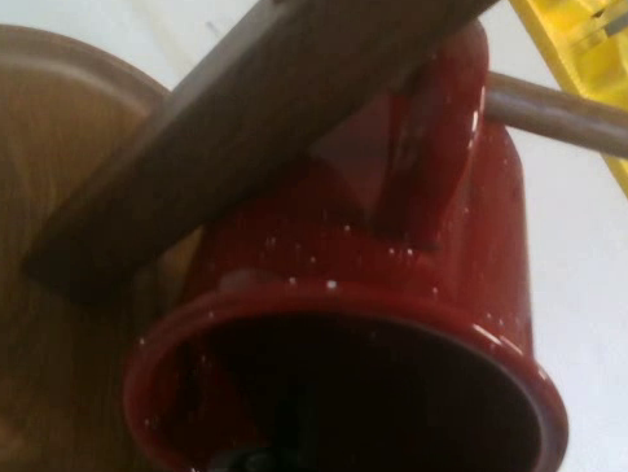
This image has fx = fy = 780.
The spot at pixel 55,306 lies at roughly 223 mm from the camera.
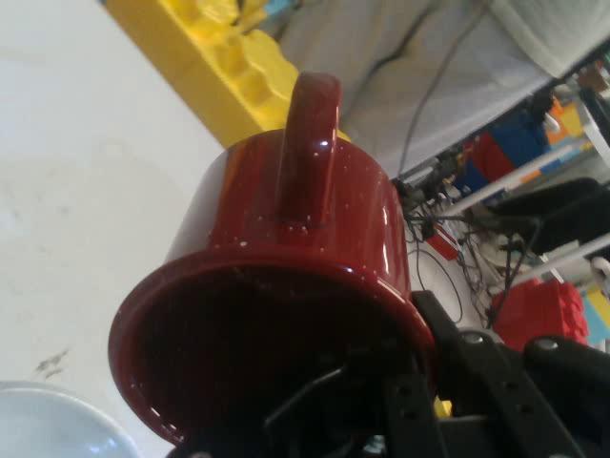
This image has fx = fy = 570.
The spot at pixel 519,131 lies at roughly 3162 mm from the camera.
